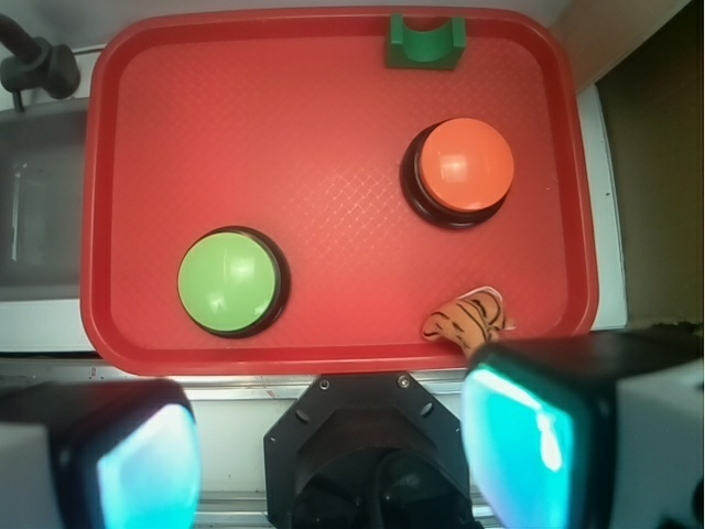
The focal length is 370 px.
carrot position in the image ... Not found
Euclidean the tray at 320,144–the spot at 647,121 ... 10.2 inches
